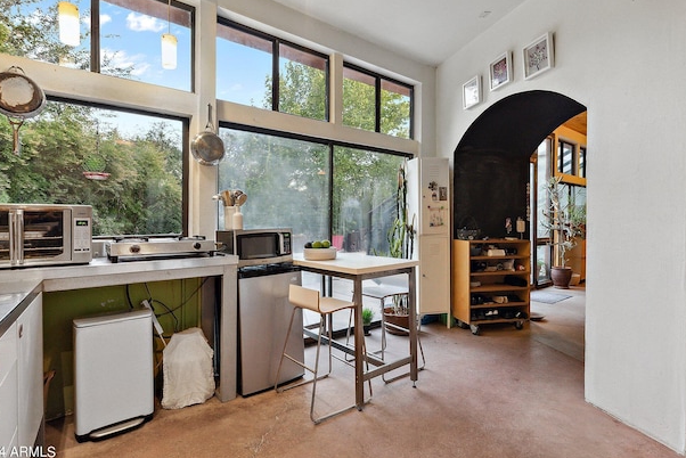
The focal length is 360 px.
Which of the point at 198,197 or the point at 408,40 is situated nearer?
the point at 198,197

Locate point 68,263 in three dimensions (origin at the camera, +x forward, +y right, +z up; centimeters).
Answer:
(202, -155, -20)

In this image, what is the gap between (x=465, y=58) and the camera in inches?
163

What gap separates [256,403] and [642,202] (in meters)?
2.82

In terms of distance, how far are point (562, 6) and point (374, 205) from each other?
254cm

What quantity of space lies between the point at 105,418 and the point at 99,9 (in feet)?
9.10

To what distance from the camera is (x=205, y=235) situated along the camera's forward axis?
2939 millimetres

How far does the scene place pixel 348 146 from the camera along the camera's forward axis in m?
4.08

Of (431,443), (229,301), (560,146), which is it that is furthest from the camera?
(560,146)

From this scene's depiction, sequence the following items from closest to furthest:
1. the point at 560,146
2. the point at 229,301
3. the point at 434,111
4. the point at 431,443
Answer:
the point at 431,443
the point at 229,301
the point at 434,111
the point at 560,146

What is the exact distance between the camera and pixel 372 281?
4.60m

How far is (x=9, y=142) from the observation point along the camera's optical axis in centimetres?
230

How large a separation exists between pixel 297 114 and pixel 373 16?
119cm

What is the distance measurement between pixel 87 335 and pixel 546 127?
15.2 feet

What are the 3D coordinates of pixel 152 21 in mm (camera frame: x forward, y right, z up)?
(2827, -1505, 1639)

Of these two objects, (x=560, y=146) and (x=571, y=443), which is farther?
(x=560, y=146)

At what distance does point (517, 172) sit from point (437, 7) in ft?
7.70

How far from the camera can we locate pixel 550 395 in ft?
8.77

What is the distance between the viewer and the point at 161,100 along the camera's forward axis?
2.73 meters

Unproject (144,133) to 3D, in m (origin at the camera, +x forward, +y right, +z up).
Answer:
(2.78, -1.54, 0.74)

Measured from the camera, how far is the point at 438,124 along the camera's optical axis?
467 centimetres

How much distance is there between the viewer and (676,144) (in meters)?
2.05

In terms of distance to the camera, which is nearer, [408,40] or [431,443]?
[431,443]
